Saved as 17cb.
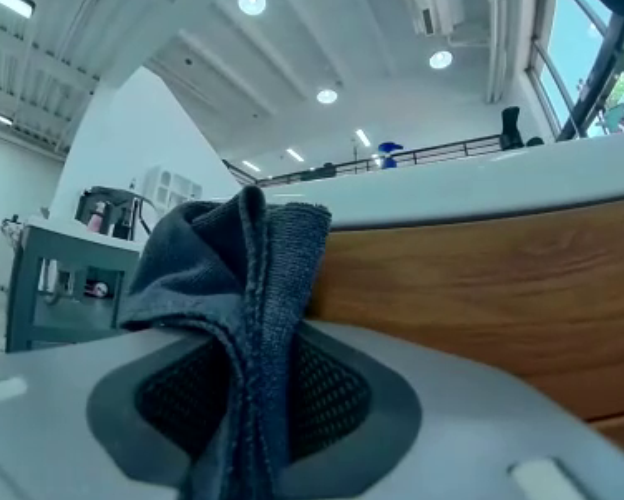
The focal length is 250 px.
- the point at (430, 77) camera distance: 5.58m.
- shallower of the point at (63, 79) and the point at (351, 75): The point at (63, 79).
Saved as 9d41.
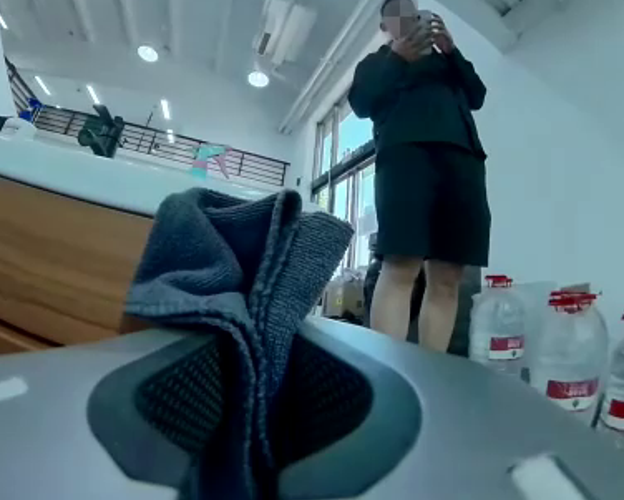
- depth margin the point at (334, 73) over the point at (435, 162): 3.76m.
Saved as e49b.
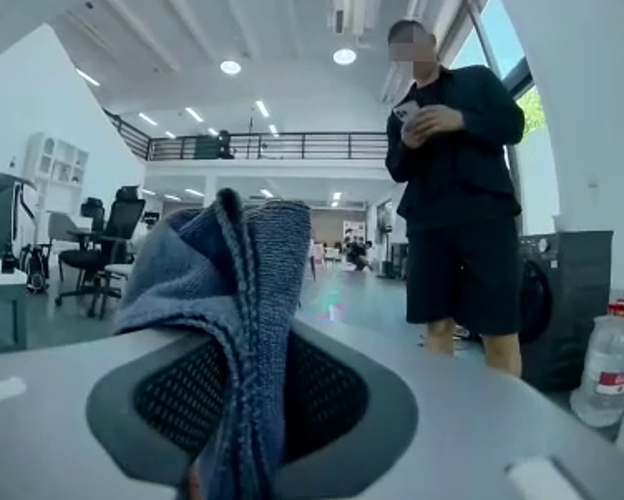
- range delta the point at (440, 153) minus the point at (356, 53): -3.89m.
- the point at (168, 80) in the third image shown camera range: 5.79m.
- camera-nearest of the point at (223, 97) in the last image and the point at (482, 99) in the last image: The point at (482, 99) in the last image.
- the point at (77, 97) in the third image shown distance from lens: 2.52m.
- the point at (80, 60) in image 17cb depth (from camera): 1.64m.
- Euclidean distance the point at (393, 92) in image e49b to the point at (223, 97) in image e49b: 4.88m.
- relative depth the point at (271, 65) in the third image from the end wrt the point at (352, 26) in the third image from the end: 1.34m.
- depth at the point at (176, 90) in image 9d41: 5.34m.
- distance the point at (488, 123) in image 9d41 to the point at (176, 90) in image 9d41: 7.16m.
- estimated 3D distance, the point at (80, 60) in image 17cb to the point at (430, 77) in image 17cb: 7.63m.
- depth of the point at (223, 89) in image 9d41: 5.82m.
